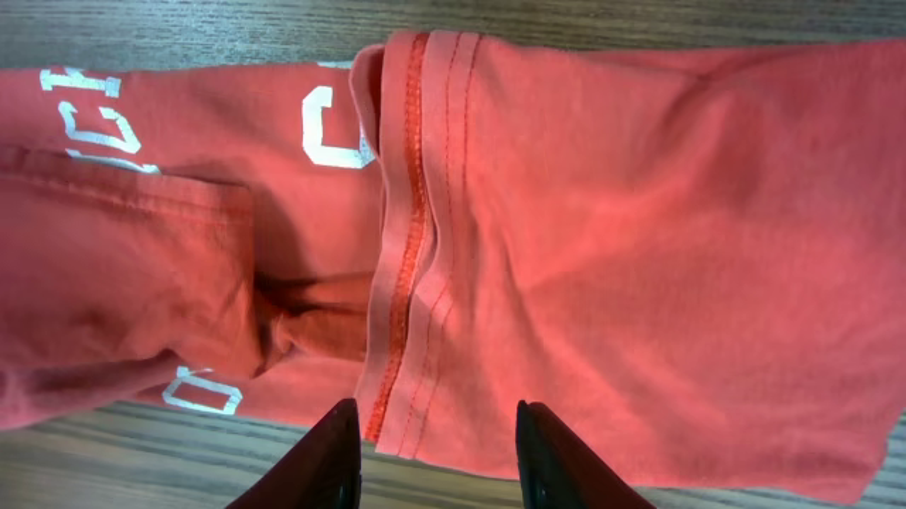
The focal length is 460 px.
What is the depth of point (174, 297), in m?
0.181
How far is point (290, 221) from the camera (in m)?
0.183
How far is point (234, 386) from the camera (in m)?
0.217
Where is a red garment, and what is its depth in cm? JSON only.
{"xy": [633, 235], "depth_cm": 15.7}
